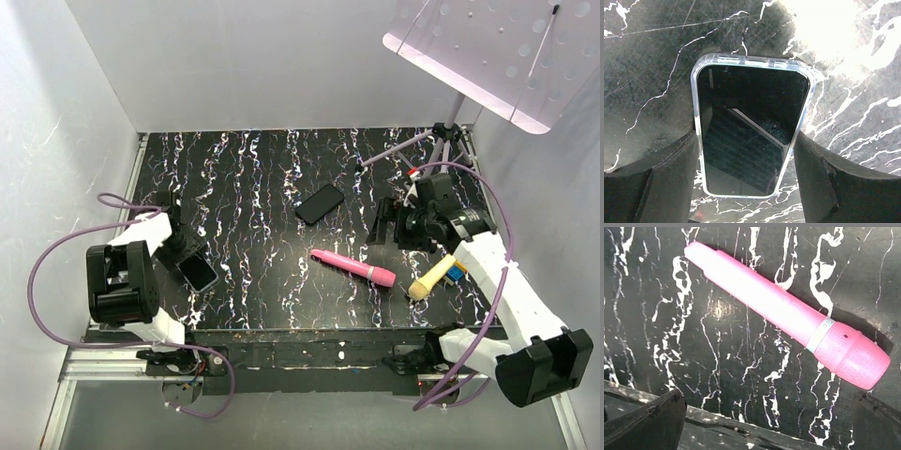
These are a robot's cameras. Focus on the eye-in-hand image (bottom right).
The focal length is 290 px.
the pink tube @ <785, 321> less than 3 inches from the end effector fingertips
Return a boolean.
False
